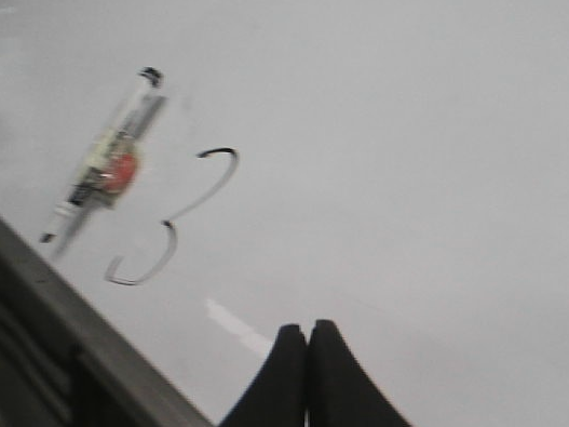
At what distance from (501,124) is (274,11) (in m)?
0.193

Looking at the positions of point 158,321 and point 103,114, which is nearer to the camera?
point 158,321

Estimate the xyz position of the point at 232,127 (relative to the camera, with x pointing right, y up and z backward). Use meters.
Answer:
(-0.034, 0.057, -0.350)

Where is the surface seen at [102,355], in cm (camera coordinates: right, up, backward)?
(-10.5, -8.2, -31.2)

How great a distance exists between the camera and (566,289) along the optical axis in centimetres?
21.7

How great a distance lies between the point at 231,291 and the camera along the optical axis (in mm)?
295

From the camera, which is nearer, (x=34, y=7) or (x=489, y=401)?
(x=489, y=401)

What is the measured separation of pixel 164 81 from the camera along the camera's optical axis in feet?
1.332

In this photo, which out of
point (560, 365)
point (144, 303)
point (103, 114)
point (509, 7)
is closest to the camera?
point (560, 365)

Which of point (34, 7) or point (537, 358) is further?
point (34, 7)

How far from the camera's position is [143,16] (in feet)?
1.512

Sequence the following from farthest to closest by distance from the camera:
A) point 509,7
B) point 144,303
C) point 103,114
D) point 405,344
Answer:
point 103,114, point 144,303, point 509,7, point 405,344

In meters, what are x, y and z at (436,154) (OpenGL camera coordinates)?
(0.079, 0.031, -0.270)

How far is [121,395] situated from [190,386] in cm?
4.7

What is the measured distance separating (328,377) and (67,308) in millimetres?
300

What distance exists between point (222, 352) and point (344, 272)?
79 mm

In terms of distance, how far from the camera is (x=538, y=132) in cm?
25.0

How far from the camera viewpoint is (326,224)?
284 mm

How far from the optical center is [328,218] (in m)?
0.285

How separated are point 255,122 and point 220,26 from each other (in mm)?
106

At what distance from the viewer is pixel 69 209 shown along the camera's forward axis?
0.366 metres

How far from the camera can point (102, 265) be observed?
0.355 metres

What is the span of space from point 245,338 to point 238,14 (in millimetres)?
245
